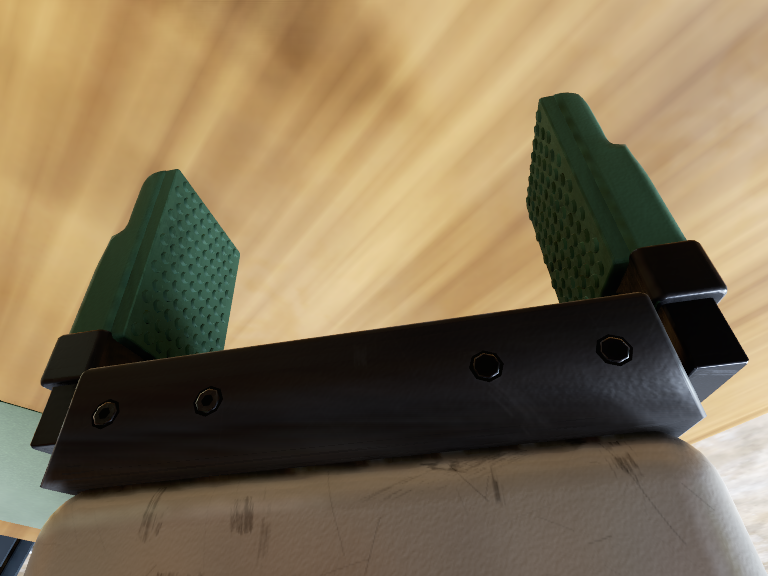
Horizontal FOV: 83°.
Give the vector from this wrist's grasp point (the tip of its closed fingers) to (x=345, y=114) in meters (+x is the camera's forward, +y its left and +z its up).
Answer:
(0.041, 0.009, 0.038)

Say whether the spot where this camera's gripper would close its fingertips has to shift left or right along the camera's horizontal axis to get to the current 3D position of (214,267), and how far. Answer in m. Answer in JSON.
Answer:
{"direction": "left", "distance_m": 0.044}

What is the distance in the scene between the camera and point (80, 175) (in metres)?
0.18

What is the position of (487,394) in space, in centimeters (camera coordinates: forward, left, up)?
(6.1, -1.4, -1.5)

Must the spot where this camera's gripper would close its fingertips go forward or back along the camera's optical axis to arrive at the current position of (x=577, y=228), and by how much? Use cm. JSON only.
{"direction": "back", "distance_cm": 3.7}

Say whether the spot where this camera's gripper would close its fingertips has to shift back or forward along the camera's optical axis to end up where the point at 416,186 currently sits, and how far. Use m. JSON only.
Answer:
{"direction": "forward", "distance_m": 0.061}

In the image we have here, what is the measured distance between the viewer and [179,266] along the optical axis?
0.11 m

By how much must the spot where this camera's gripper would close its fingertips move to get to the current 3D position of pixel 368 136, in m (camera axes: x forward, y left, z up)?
(0.047, 0.001, 0.031)

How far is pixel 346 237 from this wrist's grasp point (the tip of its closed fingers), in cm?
7.9

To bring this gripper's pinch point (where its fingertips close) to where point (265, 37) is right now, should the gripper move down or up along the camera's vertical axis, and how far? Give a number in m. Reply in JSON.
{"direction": "up", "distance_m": 0.058}

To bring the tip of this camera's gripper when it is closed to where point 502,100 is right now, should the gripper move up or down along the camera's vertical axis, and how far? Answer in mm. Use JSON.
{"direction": "up", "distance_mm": 42}

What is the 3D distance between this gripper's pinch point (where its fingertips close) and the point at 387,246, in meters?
0.08

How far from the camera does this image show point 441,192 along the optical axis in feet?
0.63

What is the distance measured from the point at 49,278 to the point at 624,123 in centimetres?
27.6

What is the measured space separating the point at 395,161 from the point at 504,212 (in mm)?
56

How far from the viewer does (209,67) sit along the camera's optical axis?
0.16 meters

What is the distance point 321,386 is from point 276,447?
0.01 m

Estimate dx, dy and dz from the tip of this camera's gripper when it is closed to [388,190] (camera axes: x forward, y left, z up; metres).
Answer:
(0.062, -0.007, 0.013)

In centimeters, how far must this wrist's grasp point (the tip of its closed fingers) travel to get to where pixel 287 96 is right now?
6.4

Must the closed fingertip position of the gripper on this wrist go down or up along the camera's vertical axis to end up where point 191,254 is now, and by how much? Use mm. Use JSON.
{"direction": "down", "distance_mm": 20}
